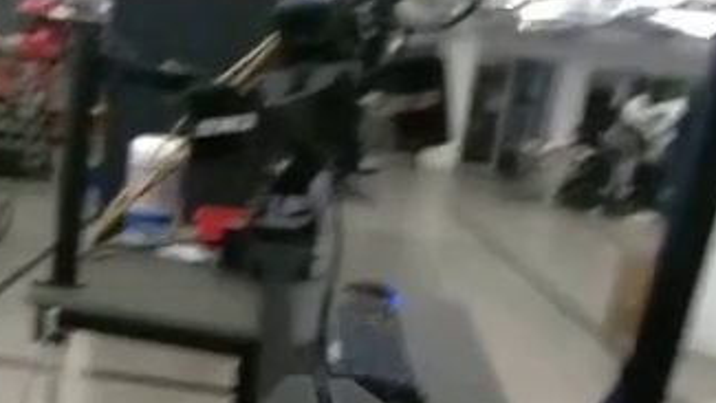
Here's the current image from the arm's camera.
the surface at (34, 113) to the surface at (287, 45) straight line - 15.8 ft
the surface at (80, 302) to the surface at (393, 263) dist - 12.6 ft
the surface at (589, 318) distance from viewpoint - 15.3 ft
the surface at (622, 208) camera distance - 19.2 ft
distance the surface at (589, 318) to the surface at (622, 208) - 4.9 ft
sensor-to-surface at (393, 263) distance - 15.9 ft
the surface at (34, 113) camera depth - 15.6 ft
